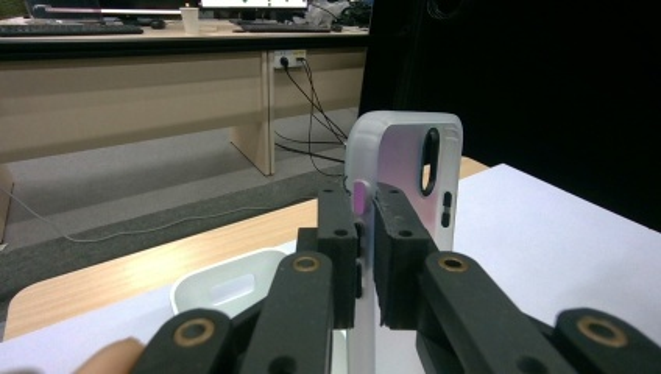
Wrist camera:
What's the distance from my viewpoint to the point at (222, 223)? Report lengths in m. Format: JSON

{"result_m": 1.5}

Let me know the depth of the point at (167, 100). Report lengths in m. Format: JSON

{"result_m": 1.4}

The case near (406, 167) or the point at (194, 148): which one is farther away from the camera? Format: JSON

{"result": "point at (194, 148)"}

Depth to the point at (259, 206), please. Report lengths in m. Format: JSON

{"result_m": 1.6}

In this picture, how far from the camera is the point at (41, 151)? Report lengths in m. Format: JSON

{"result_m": 1.3}

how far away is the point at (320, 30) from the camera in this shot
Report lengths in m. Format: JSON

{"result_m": 1.7}

